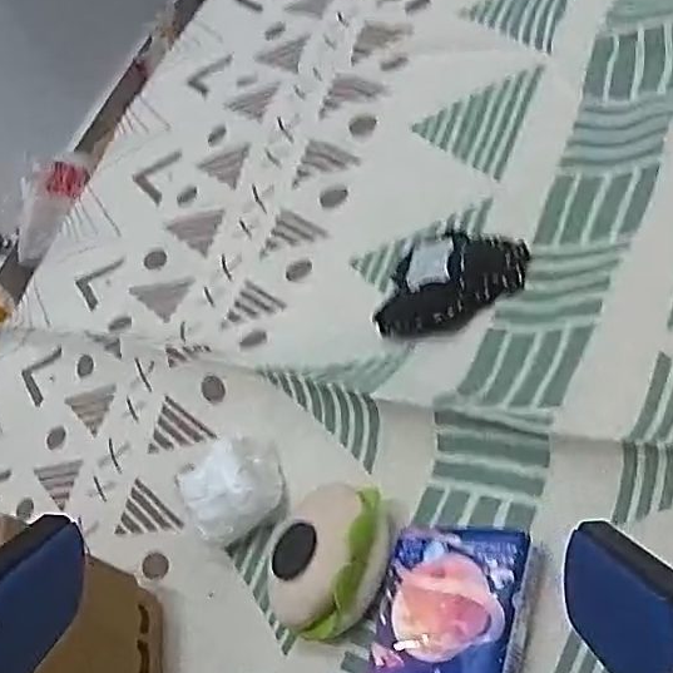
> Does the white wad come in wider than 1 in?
Yes
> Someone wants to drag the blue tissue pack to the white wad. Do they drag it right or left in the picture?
Left
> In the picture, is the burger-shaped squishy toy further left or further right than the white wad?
Right
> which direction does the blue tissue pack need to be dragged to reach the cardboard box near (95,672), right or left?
Left
